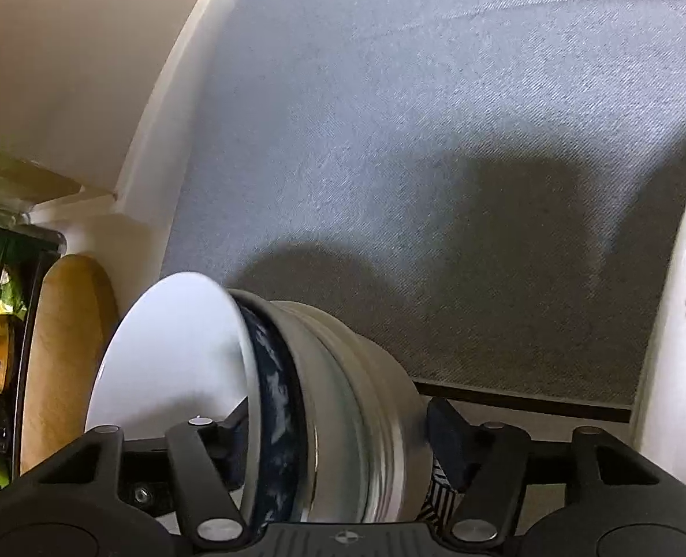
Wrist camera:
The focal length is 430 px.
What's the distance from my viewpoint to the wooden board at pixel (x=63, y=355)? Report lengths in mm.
366 millimetres.

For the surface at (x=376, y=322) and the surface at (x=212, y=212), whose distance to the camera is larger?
The surface at (x=212, y=212) is further.

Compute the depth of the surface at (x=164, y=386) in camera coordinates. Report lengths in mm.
Roughly 168 millimetres from the viewpoint.

